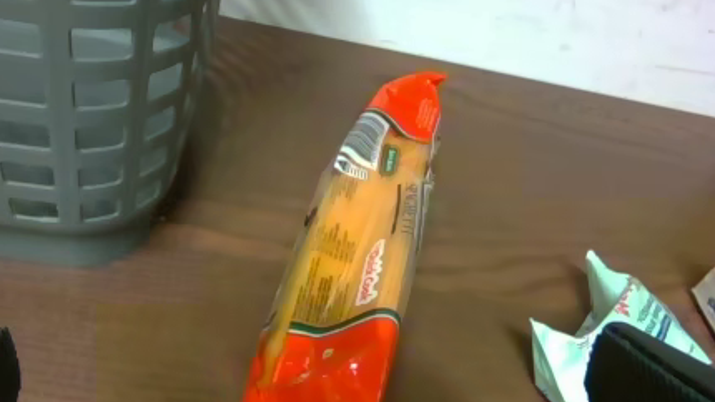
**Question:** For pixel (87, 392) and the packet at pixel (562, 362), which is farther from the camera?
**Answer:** packet at pixel (562, 362)

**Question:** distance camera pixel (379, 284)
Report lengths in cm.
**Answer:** 24.7

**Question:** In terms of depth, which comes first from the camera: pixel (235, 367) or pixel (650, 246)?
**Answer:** pixel (235, 367)

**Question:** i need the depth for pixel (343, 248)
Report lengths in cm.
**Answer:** 28.2

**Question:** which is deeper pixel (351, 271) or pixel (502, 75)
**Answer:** pixel (502, 75)

